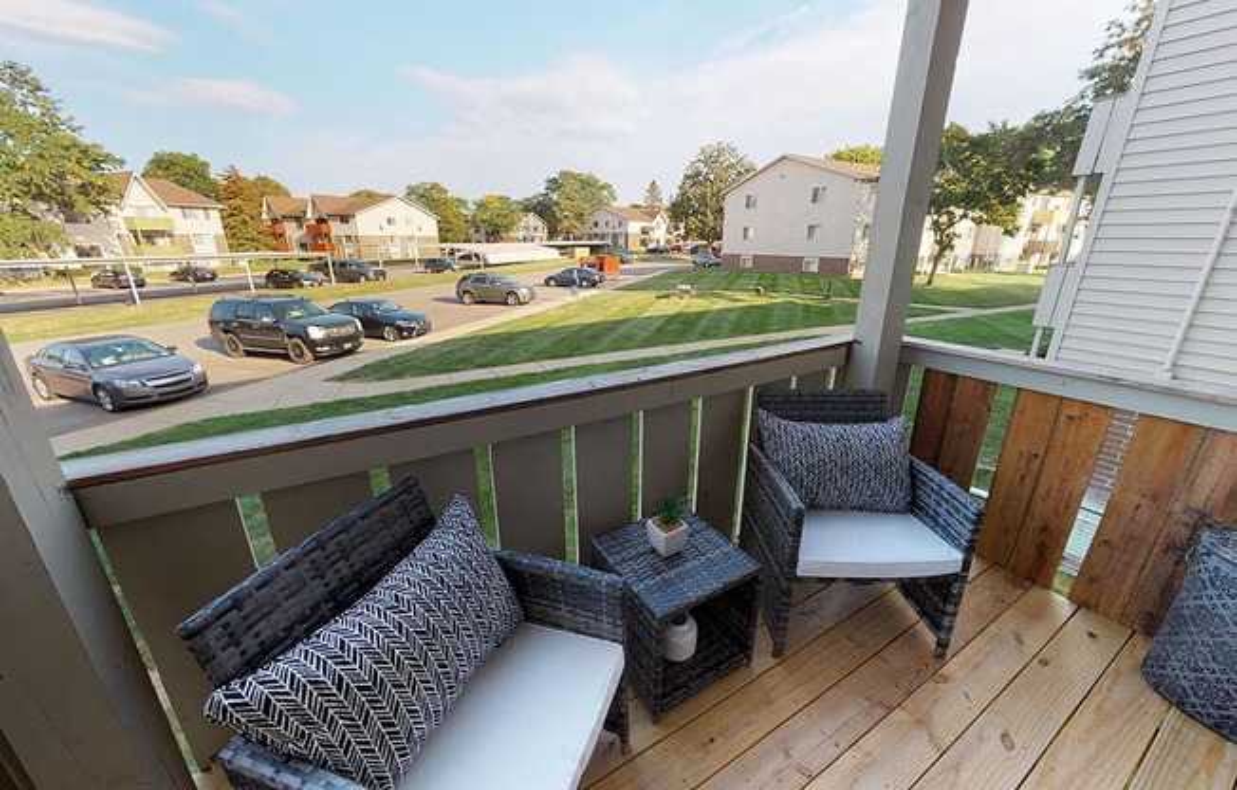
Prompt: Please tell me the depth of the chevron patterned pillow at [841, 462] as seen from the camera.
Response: 163.2 centimetres

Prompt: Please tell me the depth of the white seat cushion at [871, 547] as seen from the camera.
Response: 150.6 centimetres

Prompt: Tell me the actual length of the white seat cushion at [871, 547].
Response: 44.3 centimetres

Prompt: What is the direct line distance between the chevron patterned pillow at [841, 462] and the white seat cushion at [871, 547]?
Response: 25.9 centimetres

